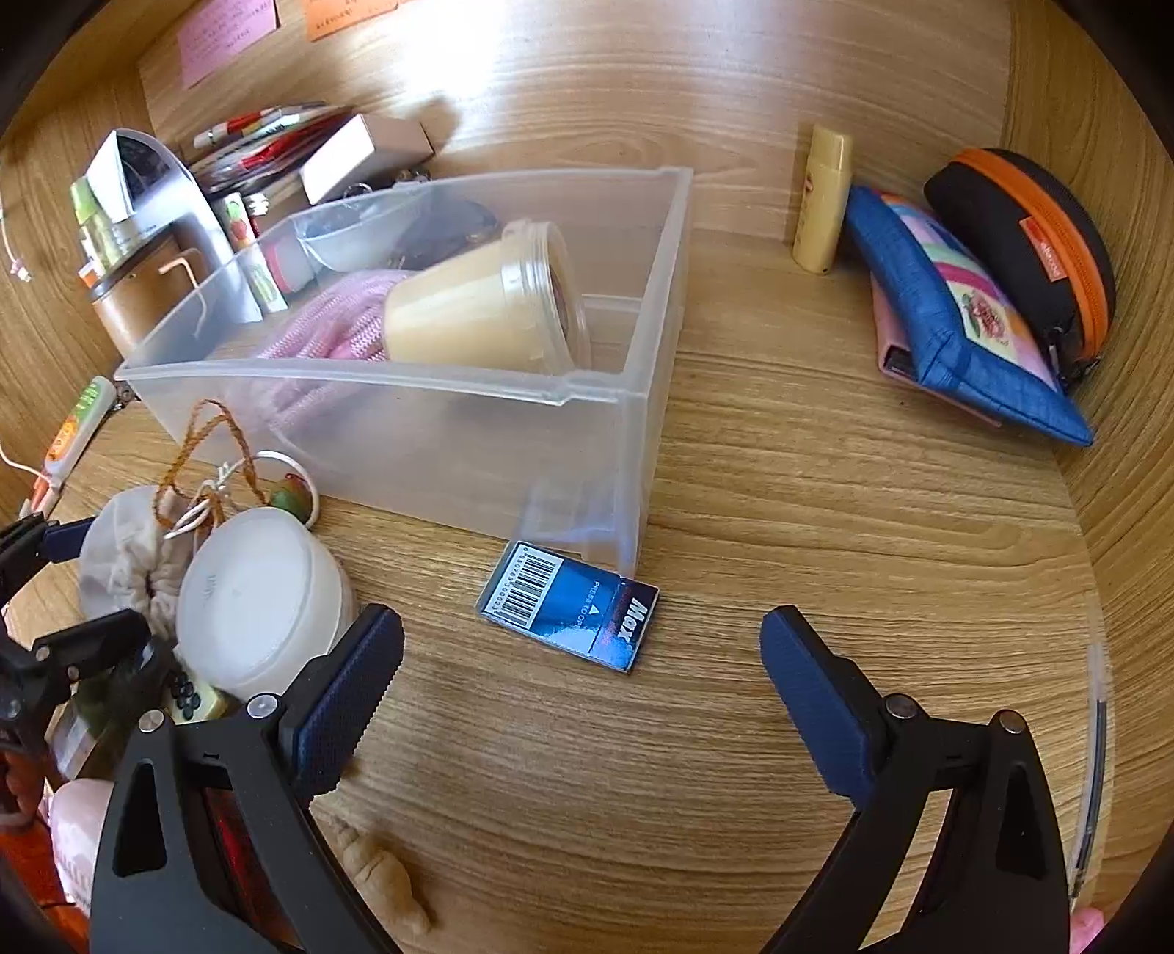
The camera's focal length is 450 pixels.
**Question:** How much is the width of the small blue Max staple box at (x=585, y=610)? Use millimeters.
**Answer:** 26 millimeters

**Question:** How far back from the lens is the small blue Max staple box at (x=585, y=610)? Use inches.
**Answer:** 5.0 inches

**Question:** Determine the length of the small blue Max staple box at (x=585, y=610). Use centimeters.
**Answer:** 4.9 centimeters

